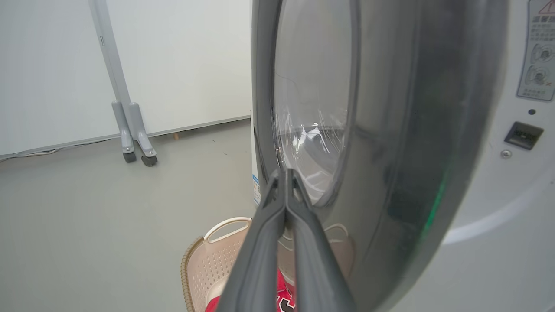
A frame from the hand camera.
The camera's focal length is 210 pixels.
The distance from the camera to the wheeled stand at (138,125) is 98 centimeters.
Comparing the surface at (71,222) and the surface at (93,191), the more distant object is the surface at (93,191).
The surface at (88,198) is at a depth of 77 centimeters.
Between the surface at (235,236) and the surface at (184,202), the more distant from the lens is the surface at (184,202).
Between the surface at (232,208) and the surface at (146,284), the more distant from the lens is the surface at (232,208).
